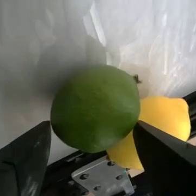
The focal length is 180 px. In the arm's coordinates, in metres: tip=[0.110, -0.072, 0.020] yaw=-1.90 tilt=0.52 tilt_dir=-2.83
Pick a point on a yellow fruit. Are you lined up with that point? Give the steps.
Yellow fruit: at (163, 125)
Spot straight below the gripper: (93, 129)
Error right in the image: about 0.049 m
Error up in the image: about -0.007 m, after correcting for the viewing angle (in raw pixels, the point is above the landing spot)
Image right, in the arm's axes = (cos(yaw), sin(yaw)) = (cos(-1.90), sin(-1.90)) = (-0.323, -0.946)
Image up, in the arm's axes = (-sin(yaw), cos(yaw)) = (0.946, -0.323)
Move = error right * image right + error up * image up = 0.049 * (-0.323, -0.946) + (-0.007) * (0.946, -0.323) = (-0.022, -0.044) m
New position = tip + move = (0.110, -0.072) + (-0.022, -0.044) = (0.088, -0.116) m
Distance to move = sqrt((-0.022)^2 + (-0.044)^2) = 0.049 m
Lined up (within 0.02 m)? 0.049 >= 0.02, so no
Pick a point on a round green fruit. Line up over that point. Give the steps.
Round green fruit: at (95, 108)
Spot straight below the gripper: (93, 129)
Error right in the image: about -0.001 m
Error up in the image: about 0.023 m
Image right, in the arm's axes = (cos(yaw), sin(yaw)) = (cos(-1.90), sin(-1.90)) = (-0.323, -0.946)
Image up, in the arm's axes = (-sin(yaw), cos(yaw)) = (0.946, -0.323)
Move = error right * image right + error up * image up = -0.001 * (-0.323, -0.946) + 0.023 * (0.946, -0.323) = (0.022, -0.006) m
New position = tip + move = (0.110, -0.072) + (0.022, -0.006) = (0.132, -0.078) m
Distance to move = sqrt(0.022^2 + (-0.006)^2) = 0.023 m
Already lined up (within 0.02 m)? 0.023 >= 0.02, so no
